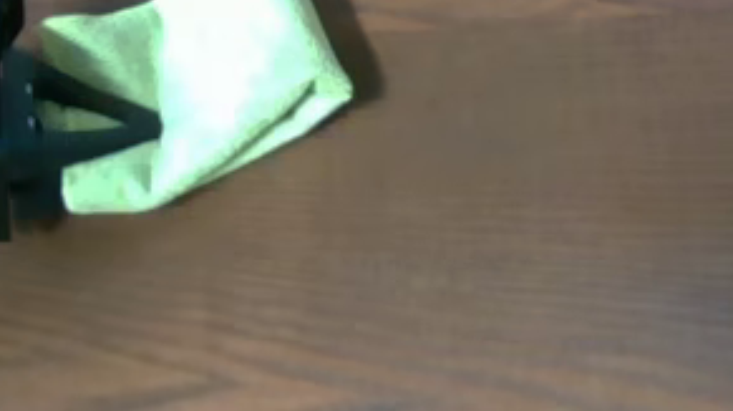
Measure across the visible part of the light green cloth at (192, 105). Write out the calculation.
True size ≈ 9.0 cm
Endpoints: (143, 5), (226, 172)
Size in the image = √((226 − 143)² + (172 − 5)²) = 186 px
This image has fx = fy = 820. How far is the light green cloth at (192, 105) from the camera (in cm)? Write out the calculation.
Depth = focal length × true size ÷ size in the image = 820 × 9.0 ÷ 186 = 39.7 cm
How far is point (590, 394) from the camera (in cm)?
30.0
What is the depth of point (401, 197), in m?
0.359
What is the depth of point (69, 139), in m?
0.366
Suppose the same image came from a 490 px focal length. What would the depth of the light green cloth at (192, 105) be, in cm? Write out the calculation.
Depth = focal length × true size ÷ size in the image = 490 × 9.0 ÷ 186 = 23.7 cm
